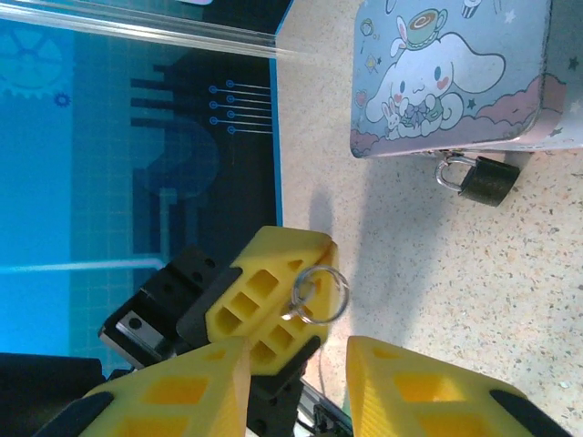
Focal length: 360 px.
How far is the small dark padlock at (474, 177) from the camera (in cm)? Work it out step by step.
Real span ~ 3.0 cm
Edges: (468, 198), (482, 156)
Span in pixels = sqrt((482 - 468)**2 + (198 - 156)**2) = 44 px
Distance from the camera = focal length * real span / span in pixels = 360 * 3.0 / 44 = 24.5 cm
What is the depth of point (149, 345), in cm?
16.6
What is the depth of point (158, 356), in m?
0.17
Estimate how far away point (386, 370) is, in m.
0.07
